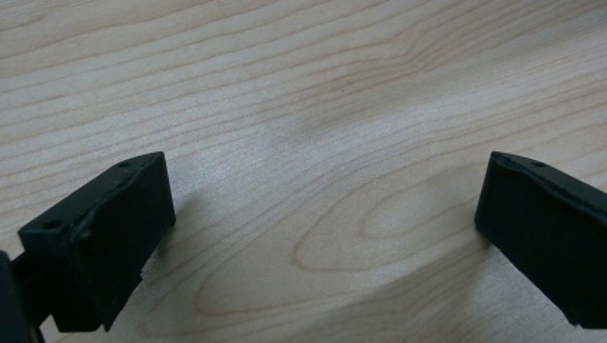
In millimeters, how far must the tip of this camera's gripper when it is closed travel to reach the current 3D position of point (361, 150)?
19

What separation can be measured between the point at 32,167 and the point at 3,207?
15 millimetres

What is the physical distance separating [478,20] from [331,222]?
0.372 ft

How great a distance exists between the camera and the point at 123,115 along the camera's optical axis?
116mm

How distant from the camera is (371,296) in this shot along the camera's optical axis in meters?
0.10

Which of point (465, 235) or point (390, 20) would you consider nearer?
point (465, 235)

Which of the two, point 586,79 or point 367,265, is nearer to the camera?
point 367,265

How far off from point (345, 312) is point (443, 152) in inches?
2.61

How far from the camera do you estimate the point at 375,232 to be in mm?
106

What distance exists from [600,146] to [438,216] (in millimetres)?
69

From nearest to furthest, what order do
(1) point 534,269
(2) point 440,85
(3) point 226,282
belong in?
(1) point 534,269 < (3) point 226,282 < (2) point 440,85

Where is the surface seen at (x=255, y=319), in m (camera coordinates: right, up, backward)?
(-0.015, -0.046, -0.095)

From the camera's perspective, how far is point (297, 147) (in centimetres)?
11.3

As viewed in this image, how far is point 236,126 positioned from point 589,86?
0.14 meters

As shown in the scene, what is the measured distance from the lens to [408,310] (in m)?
0.10

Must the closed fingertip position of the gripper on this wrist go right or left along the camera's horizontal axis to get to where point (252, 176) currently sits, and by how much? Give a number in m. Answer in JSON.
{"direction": "left", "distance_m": 0.028}

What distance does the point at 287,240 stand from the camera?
4.08 inches

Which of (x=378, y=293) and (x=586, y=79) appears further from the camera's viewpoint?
(x=586, y=79)

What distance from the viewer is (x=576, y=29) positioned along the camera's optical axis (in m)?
0.14

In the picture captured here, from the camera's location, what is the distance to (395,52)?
13.0 cm

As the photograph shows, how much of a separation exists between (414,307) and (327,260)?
31 millimetres

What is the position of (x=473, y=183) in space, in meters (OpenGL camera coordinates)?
(0.061, -0.004, -0.111)

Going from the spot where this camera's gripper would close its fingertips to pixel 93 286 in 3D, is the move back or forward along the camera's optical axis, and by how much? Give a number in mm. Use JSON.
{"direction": "back", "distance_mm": 55}

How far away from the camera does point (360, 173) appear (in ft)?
0.36

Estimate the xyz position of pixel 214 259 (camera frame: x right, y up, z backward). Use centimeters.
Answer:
(-2.9, -2.9, -10.1)

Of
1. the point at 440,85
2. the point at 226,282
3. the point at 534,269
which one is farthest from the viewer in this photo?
the point at 440,85

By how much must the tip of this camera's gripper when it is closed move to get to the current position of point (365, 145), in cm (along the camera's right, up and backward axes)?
(1.3, 1.7, -0.1)
